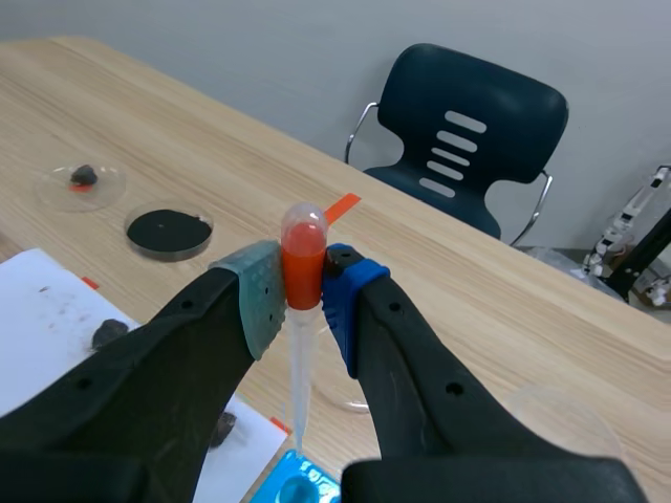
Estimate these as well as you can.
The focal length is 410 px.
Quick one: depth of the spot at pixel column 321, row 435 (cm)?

~31.6 cm

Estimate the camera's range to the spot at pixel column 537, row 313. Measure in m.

~0.474 m

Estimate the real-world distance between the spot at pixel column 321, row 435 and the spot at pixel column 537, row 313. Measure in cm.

~29.7 cm

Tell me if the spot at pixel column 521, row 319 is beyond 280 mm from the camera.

Yes

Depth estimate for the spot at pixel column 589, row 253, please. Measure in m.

~1.810 m

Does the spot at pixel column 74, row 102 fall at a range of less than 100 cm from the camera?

Yes

